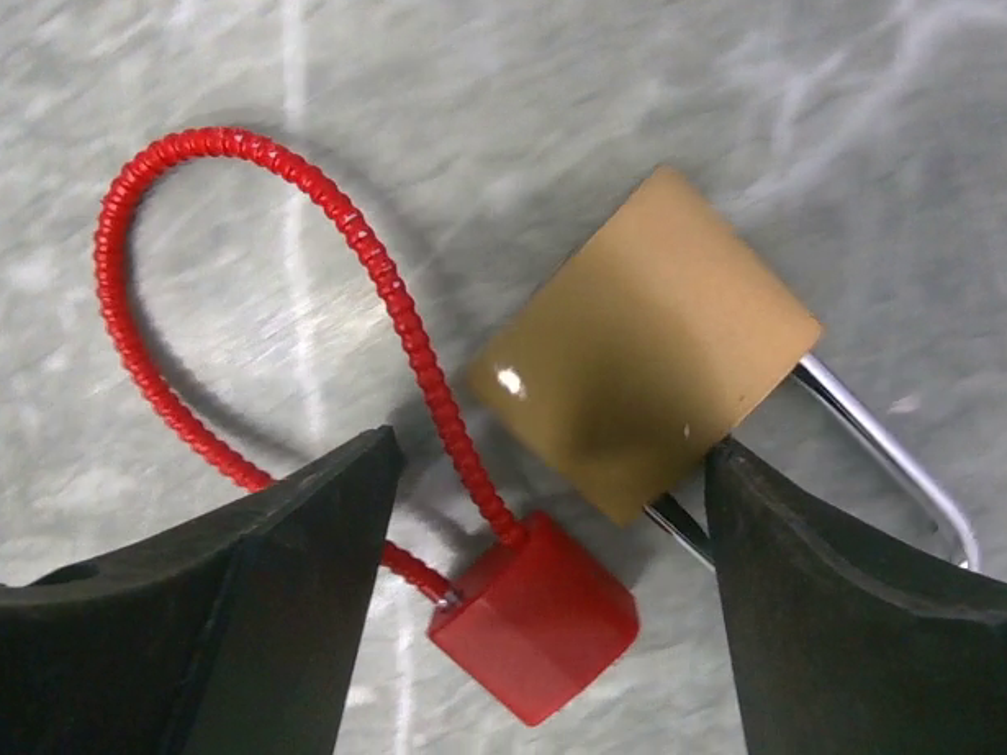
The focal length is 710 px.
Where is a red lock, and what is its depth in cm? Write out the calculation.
Position in the image: (541, 624)
Edges: (479, 682), (594, 559)
Size in pixels = sqrt((594 - 479)^2 + (682 - 559)^2) = 168 px
Physical size: about 3.4 cm
Distance from the camera = focal length * physical size / size in pixels = 710 * 3.4 / 168 = 14.4 cm
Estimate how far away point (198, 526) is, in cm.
9.2
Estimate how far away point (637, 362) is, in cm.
13.4
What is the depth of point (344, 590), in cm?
11.8
